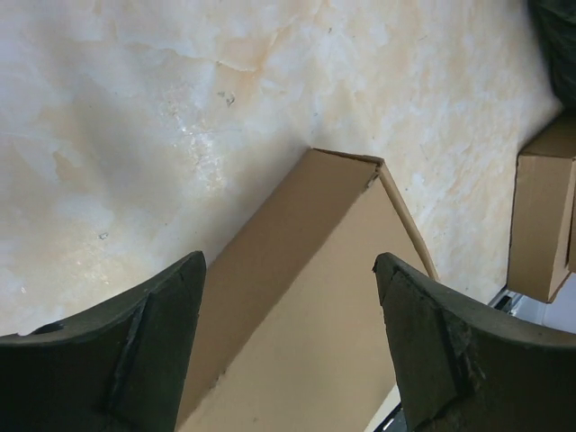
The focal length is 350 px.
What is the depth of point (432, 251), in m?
0.400
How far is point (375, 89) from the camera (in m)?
0.270
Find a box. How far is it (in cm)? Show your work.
Pixel: (538, 270)
Opposite edges: (536, 299), (550, 124)
Size in the image = √((550 − 536)² + (299 − 124)²) = 176 px
True size ≈ 27.4 cm
Distance = focal length × true size ÷ size in the image = 350 × 27.4 ÷ 176 = 54.5 cm
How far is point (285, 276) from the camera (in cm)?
18.8
